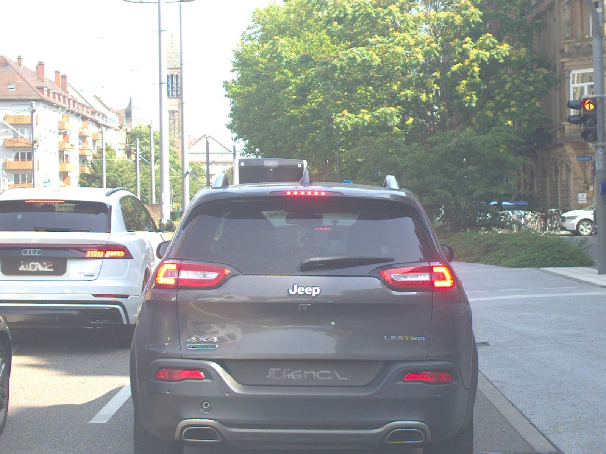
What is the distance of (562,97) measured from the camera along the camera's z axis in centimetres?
6895

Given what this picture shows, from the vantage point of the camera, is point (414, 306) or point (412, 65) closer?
point (414, 306)

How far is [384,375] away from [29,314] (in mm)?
6857

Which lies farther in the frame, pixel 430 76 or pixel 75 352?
pixel 430 76

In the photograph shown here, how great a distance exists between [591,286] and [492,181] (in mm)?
16033

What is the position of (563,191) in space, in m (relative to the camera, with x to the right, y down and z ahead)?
(13.80, -1.85, 68.67)

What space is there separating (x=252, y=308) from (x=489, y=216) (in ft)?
95.2

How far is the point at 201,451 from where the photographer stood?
22.3 ft

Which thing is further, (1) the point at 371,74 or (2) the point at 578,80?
(1) the point at 371,74

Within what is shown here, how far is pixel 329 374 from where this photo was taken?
6.39 metres

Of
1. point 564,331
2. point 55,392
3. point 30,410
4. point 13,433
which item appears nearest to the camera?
point 13,433

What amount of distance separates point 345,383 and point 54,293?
6682 mm

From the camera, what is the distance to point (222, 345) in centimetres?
633

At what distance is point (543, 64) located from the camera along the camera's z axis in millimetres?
75143

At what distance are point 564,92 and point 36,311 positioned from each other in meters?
58.8

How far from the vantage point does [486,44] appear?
207 ft

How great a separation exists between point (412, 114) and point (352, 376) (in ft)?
191

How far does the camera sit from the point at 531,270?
84.8 ft

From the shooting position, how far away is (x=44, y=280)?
41.1ft

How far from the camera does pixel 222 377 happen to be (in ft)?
20.8

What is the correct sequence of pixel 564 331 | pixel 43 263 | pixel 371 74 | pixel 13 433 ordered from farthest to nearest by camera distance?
pixel 371 74, pixel 564 331, pixel 43 263, pixel 13 433

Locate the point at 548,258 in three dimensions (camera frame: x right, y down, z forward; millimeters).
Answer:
(5057, 649, 26763)

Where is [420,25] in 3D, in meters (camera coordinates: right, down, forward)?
(5.74, -9.84, 63.48)
